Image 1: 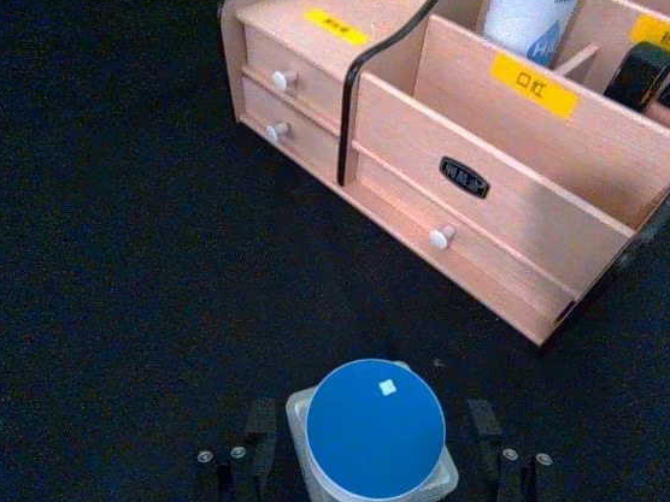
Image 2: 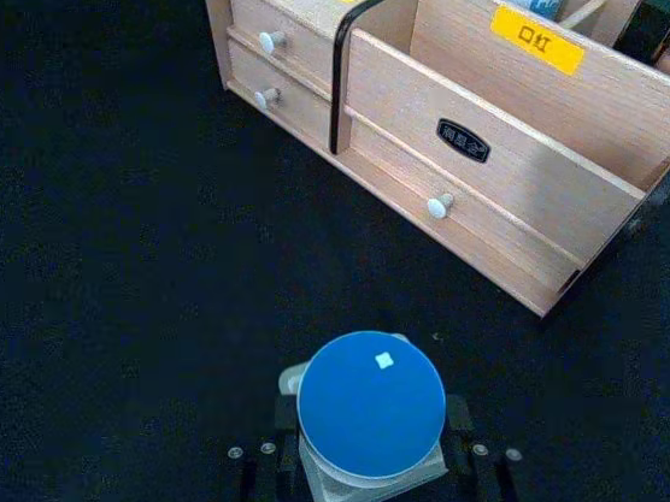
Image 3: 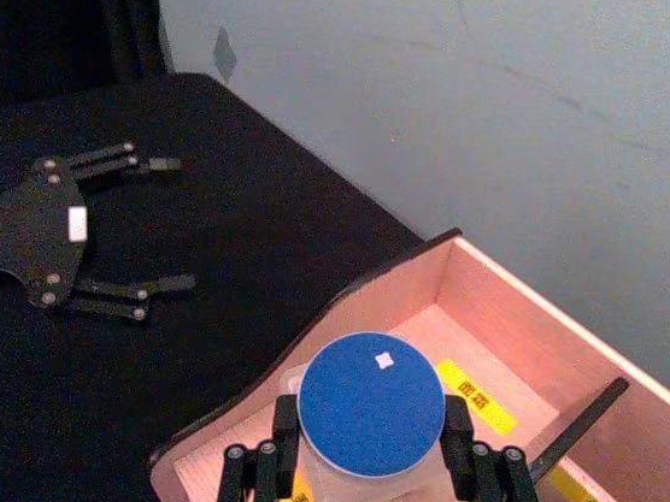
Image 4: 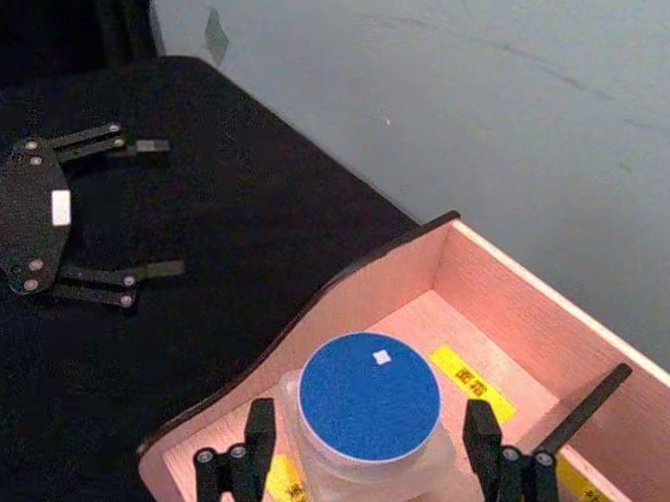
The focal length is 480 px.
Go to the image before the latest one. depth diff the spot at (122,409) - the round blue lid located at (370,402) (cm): 17
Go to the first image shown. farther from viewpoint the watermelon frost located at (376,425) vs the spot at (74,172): spot at (74,172)
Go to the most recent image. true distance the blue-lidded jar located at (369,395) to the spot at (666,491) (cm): 16
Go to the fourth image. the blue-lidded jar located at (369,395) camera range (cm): 16
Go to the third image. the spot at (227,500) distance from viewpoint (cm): 12
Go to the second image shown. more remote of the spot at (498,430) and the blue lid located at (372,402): spot at (498,430)
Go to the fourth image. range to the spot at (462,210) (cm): 42
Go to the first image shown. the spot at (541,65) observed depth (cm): 27
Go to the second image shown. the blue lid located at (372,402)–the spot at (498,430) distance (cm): 10
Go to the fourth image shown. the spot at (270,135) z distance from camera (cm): 56
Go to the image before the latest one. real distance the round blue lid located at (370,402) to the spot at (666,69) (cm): 25
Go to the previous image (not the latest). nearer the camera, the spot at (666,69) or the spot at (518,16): spot at (666,69)
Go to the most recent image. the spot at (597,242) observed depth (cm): 32
